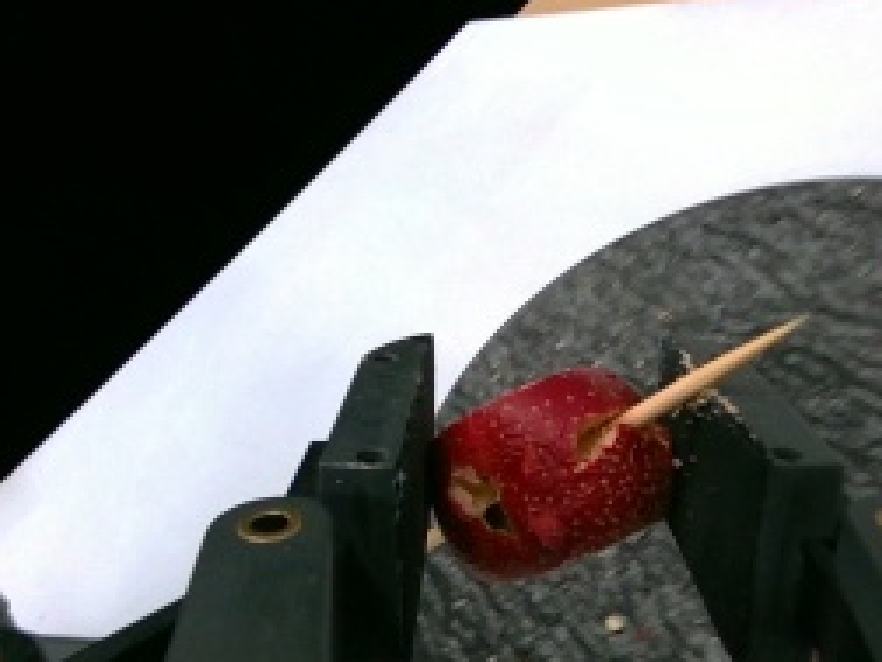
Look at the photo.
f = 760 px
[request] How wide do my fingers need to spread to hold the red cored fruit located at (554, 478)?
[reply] 2.0 cm
